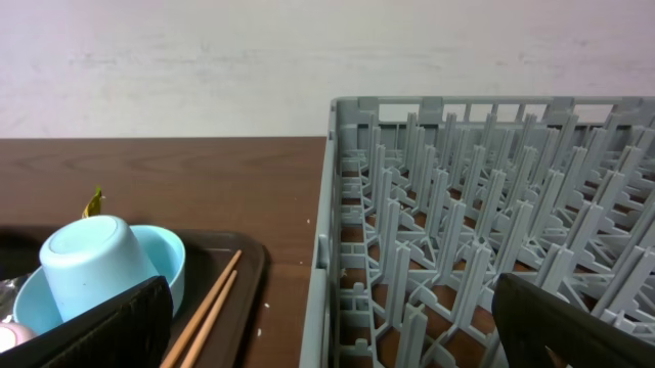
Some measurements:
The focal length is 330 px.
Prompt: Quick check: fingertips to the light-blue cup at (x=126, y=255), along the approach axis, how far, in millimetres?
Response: 130 millimetres

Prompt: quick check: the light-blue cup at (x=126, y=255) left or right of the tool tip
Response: Left

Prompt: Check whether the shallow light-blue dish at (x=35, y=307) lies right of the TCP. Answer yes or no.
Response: No

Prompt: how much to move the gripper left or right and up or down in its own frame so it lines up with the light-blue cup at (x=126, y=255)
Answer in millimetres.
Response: Left by 149 millimetres, down by 81 millimetres

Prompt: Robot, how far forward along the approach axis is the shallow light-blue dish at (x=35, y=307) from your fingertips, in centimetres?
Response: 11.4 centimetres

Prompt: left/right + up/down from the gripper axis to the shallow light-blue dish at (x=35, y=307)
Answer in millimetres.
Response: Left by 219 millimetres, down by 118 millimetres

